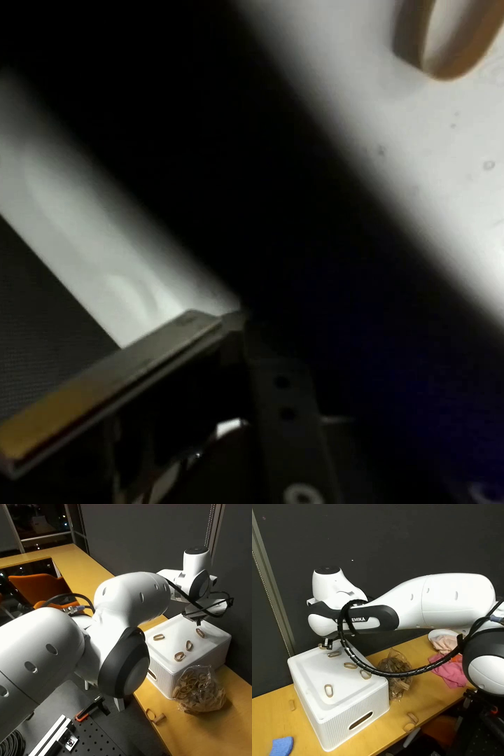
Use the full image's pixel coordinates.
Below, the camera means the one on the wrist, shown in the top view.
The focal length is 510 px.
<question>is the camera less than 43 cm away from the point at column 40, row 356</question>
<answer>Yes.</answer>
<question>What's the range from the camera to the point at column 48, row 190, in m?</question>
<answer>0.217 m.</answer>
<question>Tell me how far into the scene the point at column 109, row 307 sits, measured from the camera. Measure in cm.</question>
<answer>24.8 cm.</answer>
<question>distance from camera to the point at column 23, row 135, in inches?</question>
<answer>8.1 in.</answer>
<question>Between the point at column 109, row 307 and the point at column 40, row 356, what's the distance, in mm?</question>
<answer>43 mm.</answer>
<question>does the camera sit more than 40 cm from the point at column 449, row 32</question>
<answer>No.</answer>
